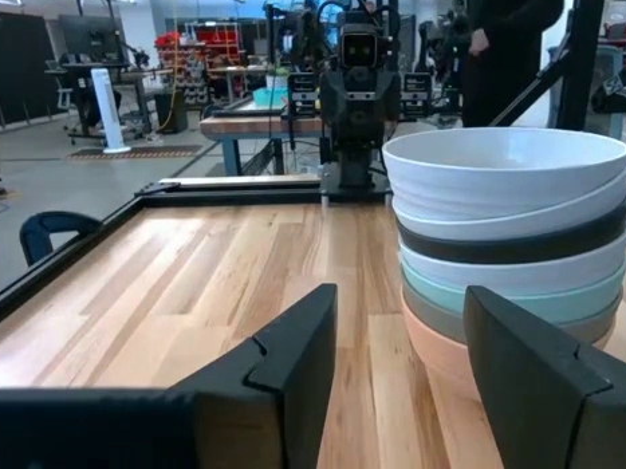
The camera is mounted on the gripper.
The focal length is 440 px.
To be in line with the pale mint green bowl at <563, 307>, the fingertips should slide 99 mm to the right.
Right now, the white bowl at <483, 173> is 129 mm from the gripper tips.
The range from the camera to the pale mint green bowl at <563, 307> is 244 mm.
